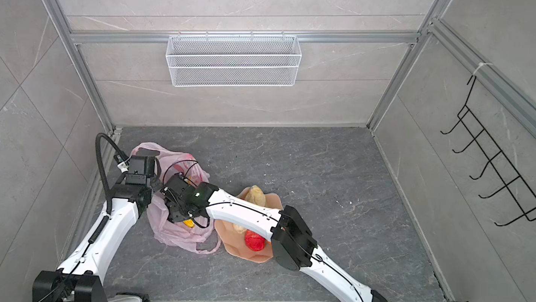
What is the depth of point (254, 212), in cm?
62.6
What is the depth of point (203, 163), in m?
1.11
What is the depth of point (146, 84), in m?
1.09
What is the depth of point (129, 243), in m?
0.90
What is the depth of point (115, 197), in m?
0.58
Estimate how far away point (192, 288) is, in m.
0.81
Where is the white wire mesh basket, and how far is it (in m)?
(191, 64), 1.023 m
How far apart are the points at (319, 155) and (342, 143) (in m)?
0.14
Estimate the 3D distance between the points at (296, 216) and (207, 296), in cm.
39.4
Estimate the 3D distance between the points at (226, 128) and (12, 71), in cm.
76.4
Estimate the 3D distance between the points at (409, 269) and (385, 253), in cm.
7.5
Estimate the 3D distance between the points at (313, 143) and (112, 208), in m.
0.88
